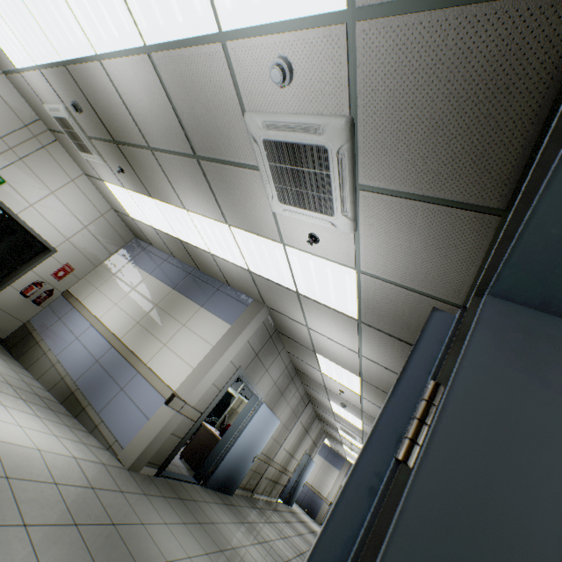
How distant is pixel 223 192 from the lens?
11.3 ft

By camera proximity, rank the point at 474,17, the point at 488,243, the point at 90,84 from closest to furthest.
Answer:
the point at 474,17, the point at 488,243, the point at 90,84

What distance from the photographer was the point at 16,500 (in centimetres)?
223

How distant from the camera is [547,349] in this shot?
0.57m

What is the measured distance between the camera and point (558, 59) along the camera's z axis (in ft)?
3.76

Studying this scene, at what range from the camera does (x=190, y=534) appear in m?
3.80

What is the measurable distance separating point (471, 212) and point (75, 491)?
14.2ft

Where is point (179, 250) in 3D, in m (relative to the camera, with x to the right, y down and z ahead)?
(-2.30, -0.69, 6.37)

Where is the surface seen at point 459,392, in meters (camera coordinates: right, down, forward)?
(0.35, 0.22, 0.55)

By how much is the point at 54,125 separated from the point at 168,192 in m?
3.23

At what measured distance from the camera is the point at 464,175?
1.67 metres

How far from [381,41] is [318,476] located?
18.7 metres

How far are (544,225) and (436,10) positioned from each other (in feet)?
4.49

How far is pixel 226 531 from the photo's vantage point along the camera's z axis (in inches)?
188

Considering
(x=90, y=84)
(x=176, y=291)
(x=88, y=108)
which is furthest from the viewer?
(x=176, y=291)

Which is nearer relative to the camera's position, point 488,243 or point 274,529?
point 488,243

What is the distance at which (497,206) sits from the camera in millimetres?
1685

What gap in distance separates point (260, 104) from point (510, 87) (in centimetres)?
159

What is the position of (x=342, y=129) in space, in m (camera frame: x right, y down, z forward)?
(0.41, -1.02, 1.88)

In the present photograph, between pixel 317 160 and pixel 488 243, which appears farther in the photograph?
pixel 317 160

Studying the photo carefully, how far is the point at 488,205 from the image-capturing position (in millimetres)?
1707

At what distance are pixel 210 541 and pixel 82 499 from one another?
2.21 meters

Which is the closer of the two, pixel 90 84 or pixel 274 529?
pixel 90 84
